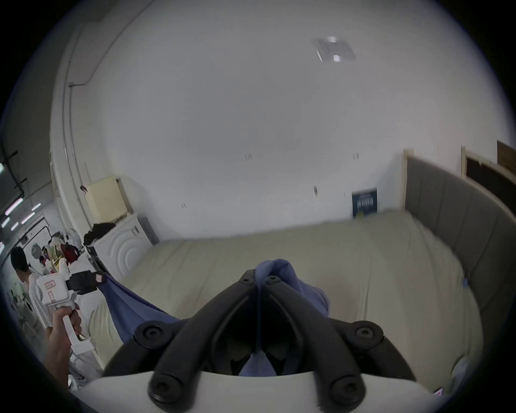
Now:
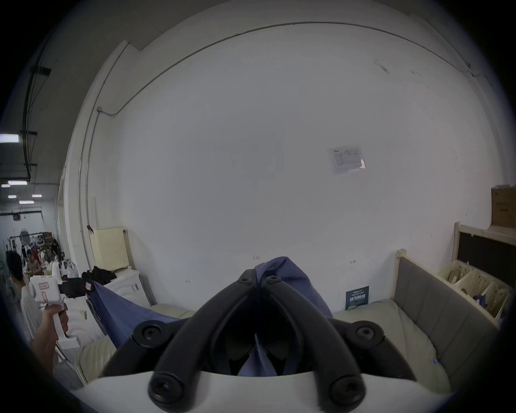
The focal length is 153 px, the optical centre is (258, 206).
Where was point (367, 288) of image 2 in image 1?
[375, 192]
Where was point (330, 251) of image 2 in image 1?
[330, 144]
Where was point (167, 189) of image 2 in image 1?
[152, 117]
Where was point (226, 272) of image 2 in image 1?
[220, 182]
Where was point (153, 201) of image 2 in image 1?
[140, 135]
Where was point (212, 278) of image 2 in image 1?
[207, 193]
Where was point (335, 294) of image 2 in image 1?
[341, 196]
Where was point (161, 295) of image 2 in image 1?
[162, 232]
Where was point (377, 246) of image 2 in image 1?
[380, 144]
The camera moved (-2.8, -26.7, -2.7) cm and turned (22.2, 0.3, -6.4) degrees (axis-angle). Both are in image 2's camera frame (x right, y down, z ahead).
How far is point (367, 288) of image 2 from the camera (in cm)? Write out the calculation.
Match in image 1: (375, 192)
Lens distortion: too large to triangulate
Depth: about 77.1 cm
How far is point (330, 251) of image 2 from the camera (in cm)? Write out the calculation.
Match in image 1: (330, 144)
Lens distortion: too large to triangulate
Depth: about 84.1 cm
